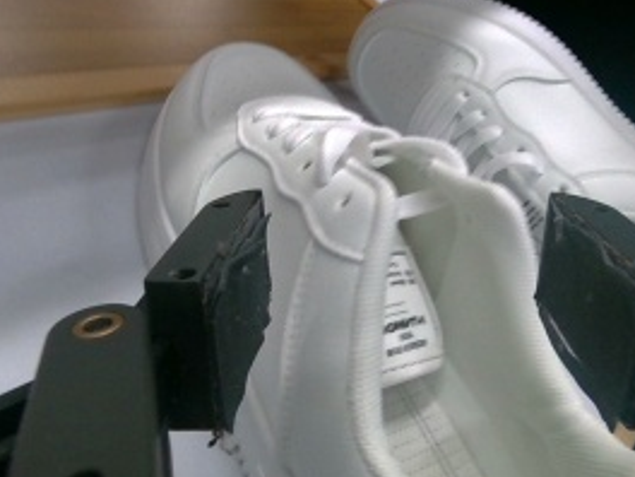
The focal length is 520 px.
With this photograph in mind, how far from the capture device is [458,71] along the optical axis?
0.962ft

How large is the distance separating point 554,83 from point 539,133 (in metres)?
0.04

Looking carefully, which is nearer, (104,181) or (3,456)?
(3,456)

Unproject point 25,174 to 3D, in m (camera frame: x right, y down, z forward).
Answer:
(-0.127, -0.028, 0.242)

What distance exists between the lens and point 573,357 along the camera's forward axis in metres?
0.10

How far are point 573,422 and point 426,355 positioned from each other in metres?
0.05

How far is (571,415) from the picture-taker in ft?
0.48

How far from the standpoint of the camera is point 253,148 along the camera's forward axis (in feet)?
0.63

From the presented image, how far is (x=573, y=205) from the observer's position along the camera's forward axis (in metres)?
0.10

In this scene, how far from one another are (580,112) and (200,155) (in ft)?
0.68

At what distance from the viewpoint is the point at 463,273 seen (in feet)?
0.59

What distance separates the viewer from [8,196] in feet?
0.76

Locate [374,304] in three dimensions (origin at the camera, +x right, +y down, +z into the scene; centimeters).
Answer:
(1.4, 1.6, 12.7)

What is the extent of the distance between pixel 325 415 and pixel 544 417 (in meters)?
0.07

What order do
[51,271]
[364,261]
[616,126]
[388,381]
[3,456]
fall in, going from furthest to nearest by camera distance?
1. [616,126]
2. [51,271]
3. [388,381]
4. [364,261]
5. [3,456]

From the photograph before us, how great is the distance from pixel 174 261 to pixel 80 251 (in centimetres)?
16.0

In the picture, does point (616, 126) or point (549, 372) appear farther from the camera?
point (616, 126)

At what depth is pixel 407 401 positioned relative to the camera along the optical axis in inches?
7.34

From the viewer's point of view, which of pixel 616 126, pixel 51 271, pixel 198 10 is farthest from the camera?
pixel 198 10

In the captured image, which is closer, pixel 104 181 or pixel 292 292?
pixel 292 292

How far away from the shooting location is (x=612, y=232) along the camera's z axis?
0.09m

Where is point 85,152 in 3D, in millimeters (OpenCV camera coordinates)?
(-110, -41, 263)
